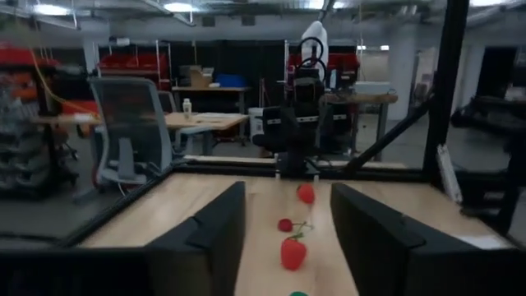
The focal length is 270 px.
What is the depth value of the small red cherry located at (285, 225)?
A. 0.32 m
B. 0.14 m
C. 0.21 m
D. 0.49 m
D
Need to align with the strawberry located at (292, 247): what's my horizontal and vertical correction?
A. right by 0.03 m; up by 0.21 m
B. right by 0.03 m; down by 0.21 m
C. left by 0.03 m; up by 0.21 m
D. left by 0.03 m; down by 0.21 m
B
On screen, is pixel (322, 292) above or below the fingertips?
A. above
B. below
B
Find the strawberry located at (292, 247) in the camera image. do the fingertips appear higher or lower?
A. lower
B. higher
B
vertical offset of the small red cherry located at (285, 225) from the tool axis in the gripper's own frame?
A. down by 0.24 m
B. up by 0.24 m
A
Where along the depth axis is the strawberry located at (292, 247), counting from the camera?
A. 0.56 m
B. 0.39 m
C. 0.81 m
B
